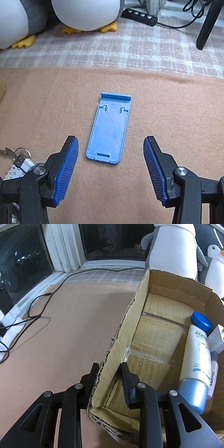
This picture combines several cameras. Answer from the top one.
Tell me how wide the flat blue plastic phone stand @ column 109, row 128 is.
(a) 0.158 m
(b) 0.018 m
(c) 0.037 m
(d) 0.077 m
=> c
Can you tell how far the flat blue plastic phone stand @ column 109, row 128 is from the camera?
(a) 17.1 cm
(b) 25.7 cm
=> a
